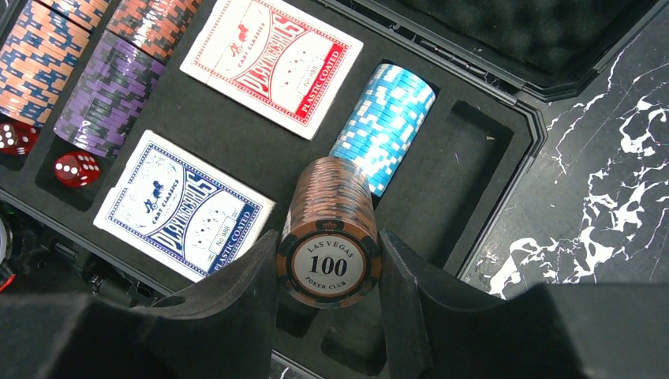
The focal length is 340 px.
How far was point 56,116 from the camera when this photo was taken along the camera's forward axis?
8.38 inches

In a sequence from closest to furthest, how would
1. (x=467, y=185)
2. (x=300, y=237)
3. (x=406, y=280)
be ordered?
(x=406, y=280), (x=300, y=237), (x=467, y=185)

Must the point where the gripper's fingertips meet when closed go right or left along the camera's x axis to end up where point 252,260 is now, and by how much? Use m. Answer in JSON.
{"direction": "left", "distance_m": 0.024}

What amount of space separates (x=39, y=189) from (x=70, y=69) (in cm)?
7.7

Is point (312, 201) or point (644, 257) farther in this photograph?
point (644, 257)

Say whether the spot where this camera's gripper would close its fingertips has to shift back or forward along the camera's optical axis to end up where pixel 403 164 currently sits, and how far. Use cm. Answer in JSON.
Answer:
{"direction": "forward", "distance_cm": 5.4}

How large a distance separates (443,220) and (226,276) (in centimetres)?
16.7

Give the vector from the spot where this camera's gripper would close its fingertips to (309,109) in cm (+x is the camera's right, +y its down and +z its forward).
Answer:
(-1.3, -6.8, 5.0)

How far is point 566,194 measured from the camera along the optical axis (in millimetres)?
250

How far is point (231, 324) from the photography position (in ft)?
0.238

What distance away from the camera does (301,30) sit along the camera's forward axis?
0.200 meters

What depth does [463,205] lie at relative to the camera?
8.74 inches

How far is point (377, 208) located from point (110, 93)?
0.550 feet

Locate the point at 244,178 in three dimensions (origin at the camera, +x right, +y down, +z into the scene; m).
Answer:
(-0.055, -0.009, 0.206)

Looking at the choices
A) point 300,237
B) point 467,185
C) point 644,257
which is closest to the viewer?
point 300,237

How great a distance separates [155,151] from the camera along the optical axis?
20.3cm

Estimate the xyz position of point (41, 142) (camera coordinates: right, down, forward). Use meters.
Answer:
(-0.185, -0.032, 0.213)

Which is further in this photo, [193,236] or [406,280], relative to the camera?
[193,236]

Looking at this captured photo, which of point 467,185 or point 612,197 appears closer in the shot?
point 467,185

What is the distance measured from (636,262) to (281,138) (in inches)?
10.64

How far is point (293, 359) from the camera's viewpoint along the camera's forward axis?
0.675ft

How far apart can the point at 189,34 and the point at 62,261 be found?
200mm

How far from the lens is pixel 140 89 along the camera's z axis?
20.2cm

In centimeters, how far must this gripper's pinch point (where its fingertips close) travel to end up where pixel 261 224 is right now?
6.6

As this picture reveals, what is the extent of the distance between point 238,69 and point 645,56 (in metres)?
0.289

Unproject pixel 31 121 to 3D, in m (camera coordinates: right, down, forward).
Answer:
(-0.186, -0.043, 0.207)

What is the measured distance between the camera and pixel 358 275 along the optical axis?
129mm
